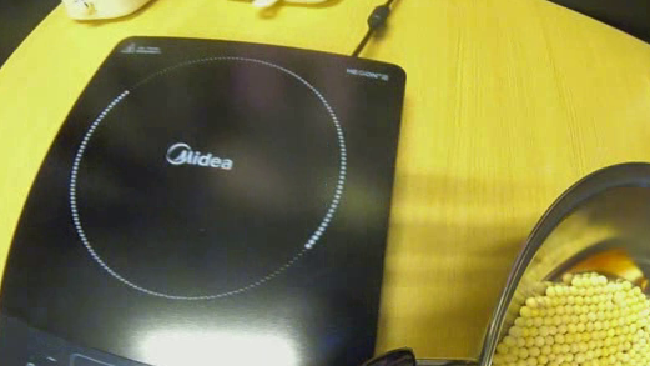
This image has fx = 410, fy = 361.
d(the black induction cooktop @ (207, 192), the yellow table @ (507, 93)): 0.306 metres.
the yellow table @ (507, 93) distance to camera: 0.369 metres.
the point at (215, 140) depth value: 0.265 metres.
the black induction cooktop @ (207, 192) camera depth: 0.247 metres.
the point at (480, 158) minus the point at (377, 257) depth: 0.093 metres.
